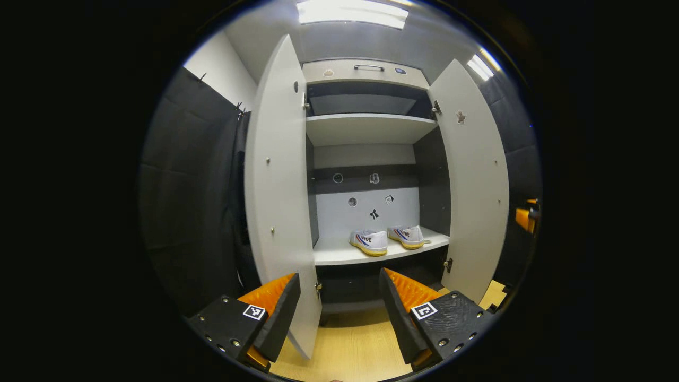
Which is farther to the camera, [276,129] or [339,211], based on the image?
[339,211]

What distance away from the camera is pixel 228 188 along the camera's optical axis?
1173mm

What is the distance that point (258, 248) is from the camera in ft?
0.557

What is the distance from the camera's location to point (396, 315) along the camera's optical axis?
7.4 cm

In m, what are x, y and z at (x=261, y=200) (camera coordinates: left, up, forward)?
(0.092, -0.009, 0.188)

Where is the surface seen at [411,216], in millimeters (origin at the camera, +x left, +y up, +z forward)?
(-350, -124, 744)

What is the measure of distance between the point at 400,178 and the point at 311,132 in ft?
1.502

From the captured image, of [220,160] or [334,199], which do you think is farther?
[220,160]

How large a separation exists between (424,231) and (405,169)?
0.333 metres

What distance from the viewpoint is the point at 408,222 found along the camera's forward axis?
74.2 centimetres

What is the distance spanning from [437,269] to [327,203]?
0.553m

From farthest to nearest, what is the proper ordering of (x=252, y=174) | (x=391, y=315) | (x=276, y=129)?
1. (x=276, y=129)
2. (x=252, y=174)
3. (x=391, y=315)

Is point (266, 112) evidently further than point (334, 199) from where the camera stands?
No

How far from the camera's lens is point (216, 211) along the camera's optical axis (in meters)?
1.015

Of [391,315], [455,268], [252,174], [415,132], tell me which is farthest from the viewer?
[415,132]

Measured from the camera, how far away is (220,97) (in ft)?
3.184

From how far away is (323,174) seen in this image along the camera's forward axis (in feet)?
2.368

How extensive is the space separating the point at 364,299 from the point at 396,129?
709mm

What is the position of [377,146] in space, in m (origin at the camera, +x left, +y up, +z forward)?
(-0.183, 0.246, 0.739)

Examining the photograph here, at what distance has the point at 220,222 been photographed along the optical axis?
103.4 cm

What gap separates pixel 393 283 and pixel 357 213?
0.615 metres

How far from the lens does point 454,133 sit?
1.330 ft

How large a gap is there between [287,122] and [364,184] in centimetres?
49.7
